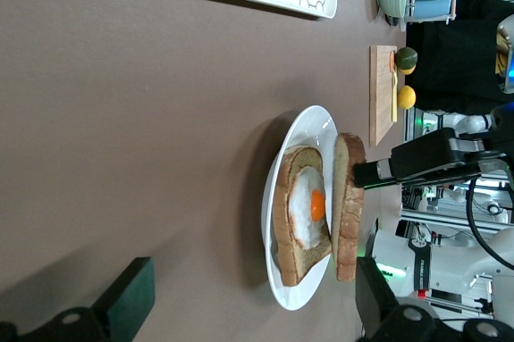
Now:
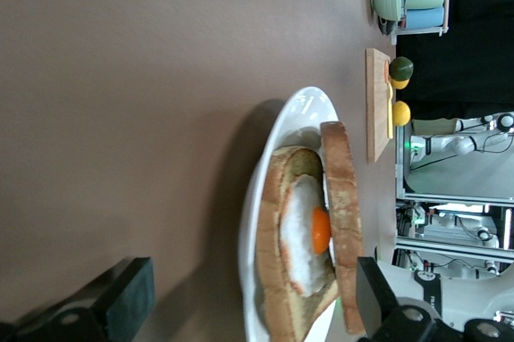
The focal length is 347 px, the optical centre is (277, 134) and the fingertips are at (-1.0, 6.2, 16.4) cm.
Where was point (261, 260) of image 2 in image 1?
[275, 224]
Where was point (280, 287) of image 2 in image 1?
[288, 242]
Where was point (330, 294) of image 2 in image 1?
[325, 250]
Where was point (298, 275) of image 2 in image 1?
[300, 235]
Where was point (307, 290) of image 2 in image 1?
[307, 245]
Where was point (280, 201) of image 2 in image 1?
[289, 186]
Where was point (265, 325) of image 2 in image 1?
[278, 266]
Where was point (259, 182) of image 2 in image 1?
[275, 175]
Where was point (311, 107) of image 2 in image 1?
[315, 119]
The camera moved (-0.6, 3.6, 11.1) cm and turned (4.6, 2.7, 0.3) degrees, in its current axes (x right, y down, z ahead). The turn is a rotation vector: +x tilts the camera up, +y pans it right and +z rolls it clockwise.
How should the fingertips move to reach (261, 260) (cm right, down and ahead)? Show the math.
In image 1: (275, 224)
Lens distortion: small
Corrected for the turn = (275, 224) rotated by (-4.6, -2.7, -0.3) degrees = (259, 255)
Parallax in y = 255 - 260 = -5 px, too small to triangulate
Estimated depth ≈ 22.6 cm
Right of the camera = (x - centre x) × depth / focal length = (261 - 277) × 22.6 / 347 = -1.0 cm
Down from the camera = (y - centre y) × depth / focal length = (260 - 134) × 22.6 / 347 = 8.2 cm
Offset = (right, down, depth) - fingertips = (-1.0, 8.2, 22.6) - (-1.0, 6.2, 16.4) = (0.0, 2.0, 6.2) cm
Between the fingers? no
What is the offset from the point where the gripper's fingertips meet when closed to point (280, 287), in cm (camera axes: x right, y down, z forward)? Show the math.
In image 1: (288, 242)
Lens distortion: small, but the point shifts too little to triangulate reliably
Estimated depth ≈ 22.2 cm
Right of the camera = (x - centre x) × depth / focal length = (280 - 277) × 22.2 / 347 = 0.2 cm
Down from the camera = (y - centre y) × depth / focal length = (287 - 134) × 22.2 / 347 = 9.8 cm
Offset = (right, down, depth) - fingertips = (0.2, 9.8, 22.2) - (-1.0, 6.2, 16.4) = (1.2, 3.6, 5.8) cm
Between the fingers? no
